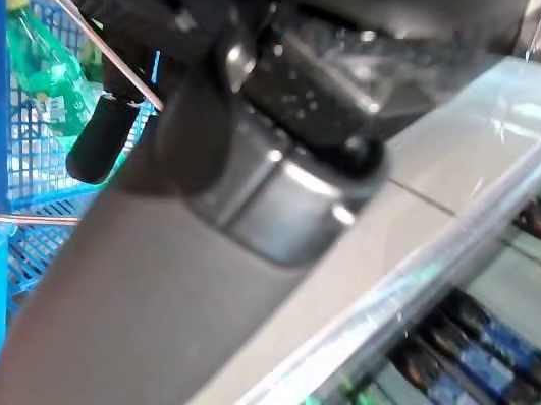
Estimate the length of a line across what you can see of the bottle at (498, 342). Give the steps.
Actual size ≈ 5.6 cm
Endpoints: (491, 353), (510, 328)
Apparent size = √((510 − 491)² + (353 − 328)²) = 31 px
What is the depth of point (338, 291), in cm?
42.5
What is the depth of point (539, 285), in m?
0.61
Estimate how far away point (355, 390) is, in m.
0.53
